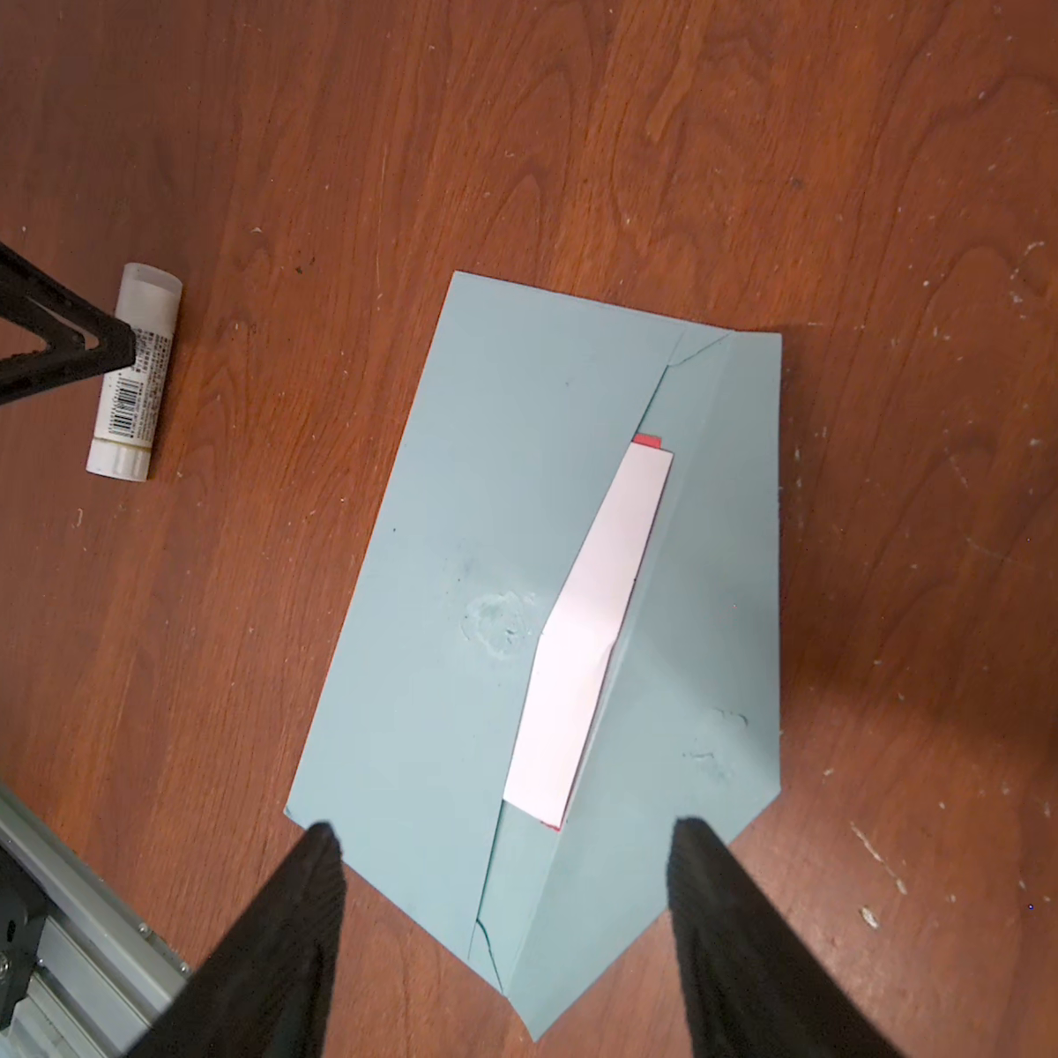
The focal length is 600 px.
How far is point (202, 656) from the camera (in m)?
0.280
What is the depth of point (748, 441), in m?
0.182
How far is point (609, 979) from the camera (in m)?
0.190
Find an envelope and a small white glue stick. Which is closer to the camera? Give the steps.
Envelope: pixel (554, 376), depth ~ 21.4 cm
Small white glue stick: pixel (148, 299), depth ~ 28.8 cm
Depths: 21.4 < 28.8
Answer: envelope
